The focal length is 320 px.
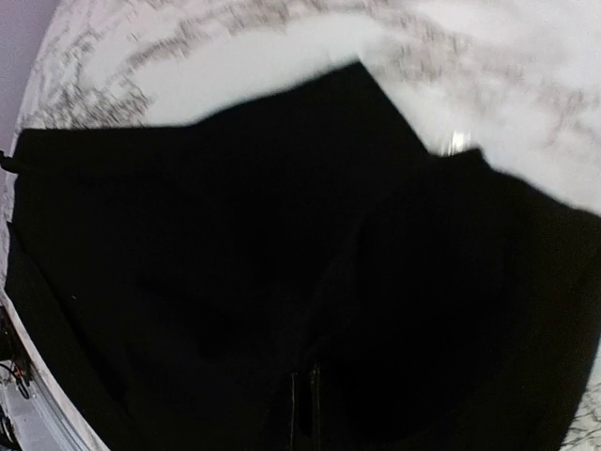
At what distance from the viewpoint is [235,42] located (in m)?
0.20

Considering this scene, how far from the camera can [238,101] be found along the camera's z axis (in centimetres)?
19.2

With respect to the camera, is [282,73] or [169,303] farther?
[169,303]

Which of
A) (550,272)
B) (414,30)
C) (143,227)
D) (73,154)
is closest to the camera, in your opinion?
(550,272)

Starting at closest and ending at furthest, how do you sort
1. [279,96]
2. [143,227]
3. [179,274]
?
[279,96], [179,274], [143,227]

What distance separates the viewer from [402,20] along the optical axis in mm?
145

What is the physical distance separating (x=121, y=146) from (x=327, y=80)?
7.36 inches

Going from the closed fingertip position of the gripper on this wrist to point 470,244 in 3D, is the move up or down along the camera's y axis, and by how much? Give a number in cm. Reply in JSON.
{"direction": "up", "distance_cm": 4.3}

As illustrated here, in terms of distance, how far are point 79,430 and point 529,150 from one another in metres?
0.54

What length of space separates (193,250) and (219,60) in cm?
13.1

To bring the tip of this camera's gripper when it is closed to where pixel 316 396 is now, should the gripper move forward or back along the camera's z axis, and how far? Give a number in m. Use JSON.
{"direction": "back", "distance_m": 0.018}

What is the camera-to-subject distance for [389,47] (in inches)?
5.86

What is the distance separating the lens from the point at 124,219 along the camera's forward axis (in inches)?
9.45

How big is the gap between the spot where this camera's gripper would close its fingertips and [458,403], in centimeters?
8.6

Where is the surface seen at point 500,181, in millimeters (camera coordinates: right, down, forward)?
(92, -18, 123)

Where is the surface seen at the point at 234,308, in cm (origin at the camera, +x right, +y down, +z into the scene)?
(-3.4, 5.0, 18.4)

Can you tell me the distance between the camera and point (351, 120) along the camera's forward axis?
0.16 metres

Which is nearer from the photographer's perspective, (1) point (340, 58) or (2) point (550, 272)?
(2) point (550, 272)

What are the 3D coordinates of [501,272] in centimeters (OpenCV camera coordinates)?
(9.1, 2.1, 11.9)

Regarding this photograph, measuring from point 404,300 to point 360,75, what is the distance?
114 millimetres

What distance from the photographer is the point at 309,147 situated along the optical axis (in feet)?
0.55

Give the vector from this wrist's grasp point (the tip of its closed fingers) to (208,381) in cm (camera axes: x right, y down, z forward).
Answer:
(-5.6, 5.0, 9.4)

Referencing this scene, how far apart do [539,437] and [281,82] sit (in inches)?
9.18

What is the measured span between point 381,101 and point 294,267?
9.6 cm

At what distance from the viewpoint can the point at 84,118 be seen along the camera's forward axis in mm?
294

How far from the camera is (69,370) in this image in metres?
0.28

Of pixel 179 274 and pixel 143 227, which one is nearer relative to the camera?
pixel 179 274
